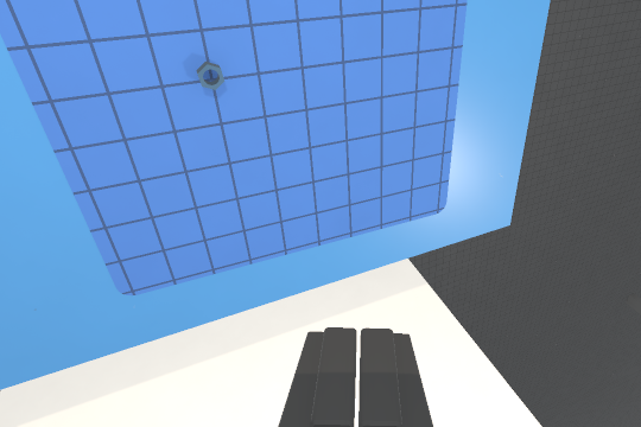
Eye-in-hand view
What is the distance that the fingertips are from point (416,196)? 0.363 m
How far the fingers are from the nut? 0.272 m
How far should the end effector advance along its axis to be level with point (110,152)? 0.230 m
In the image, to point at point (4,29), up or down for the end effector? Up
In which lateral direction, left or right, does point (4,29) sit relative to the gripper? Left
